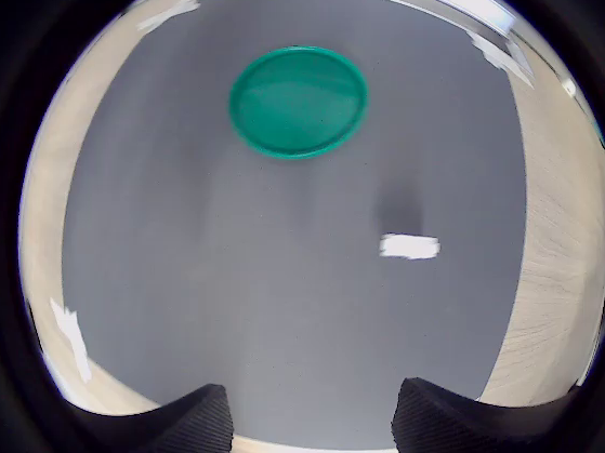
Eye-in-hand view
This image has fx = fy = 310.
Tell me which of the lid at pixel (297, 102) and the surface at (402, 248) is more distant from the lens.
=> Looks like the lid at pixel (297, 102).
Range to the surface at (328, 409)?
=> I'd estimate 160 mm.
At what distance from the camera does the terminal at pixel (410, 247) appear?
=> The terminal at pixel (410, 247) sits about 148 mm away.
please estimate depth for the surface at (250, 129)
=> Looks like 172 mm.
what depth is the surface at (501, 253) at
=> The surface at (501, 253) sits about 169 mm away.
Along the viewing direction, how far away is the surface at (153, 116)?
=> Around 176 mm.
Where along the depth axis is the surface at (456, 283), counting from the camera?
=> Looks like 167 mm.
